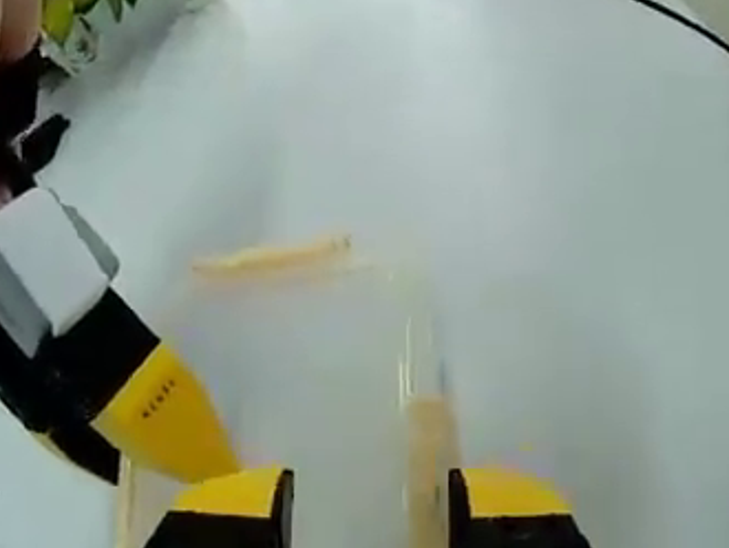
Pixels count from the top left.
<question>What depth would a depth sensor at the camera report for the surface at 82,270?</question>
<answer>9.1 centimeters</answer>
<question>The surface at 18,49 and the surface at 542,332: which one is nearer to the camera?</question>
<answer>The surface at 18,49</answer>
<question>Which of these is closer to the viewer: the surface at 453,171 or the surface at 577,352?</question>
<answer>The surface at 577,352</answer>
